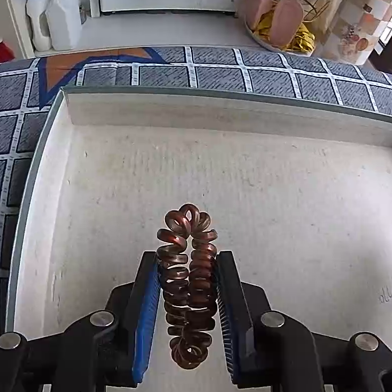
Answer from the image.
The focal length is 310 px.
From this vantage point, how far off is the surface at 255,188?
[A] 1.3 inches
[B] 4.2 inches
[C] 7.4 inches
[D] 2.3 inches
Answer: C
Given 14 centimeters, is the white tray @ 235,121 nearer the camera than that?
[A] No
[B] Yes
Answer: A
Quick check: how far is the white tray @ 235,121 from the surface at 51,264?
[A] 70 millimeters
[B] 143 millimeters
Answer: B
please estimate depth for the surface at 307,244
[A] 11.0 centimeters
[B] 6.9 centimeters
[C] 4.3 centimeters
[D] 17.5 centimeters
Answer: D
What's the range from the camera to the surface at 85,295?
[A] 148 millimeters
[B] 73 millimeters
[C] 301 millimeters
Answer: A
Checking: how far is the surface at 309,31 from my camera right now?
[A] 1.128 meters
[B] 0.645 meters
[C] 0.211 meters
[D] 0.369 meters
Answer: A
